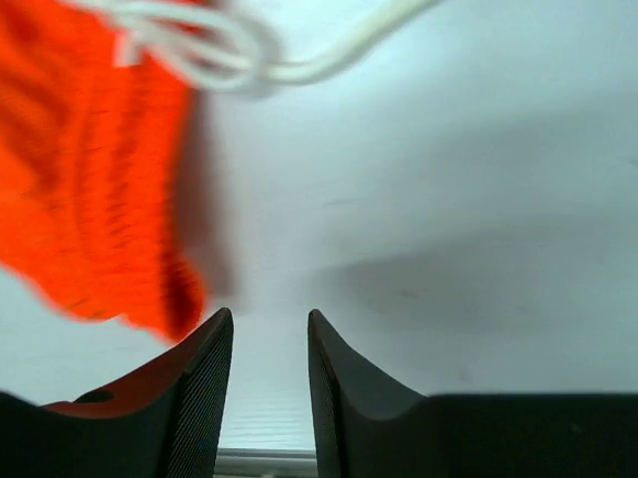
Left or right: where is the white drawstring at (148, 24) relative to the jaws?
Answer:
left
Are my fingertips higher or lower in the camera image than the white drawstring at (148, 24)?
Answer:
lower
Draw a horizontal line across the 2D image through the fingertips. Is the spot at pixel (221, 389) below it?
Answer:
yes
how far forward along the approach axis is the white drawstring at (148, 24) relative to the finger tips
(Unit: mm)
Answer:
94
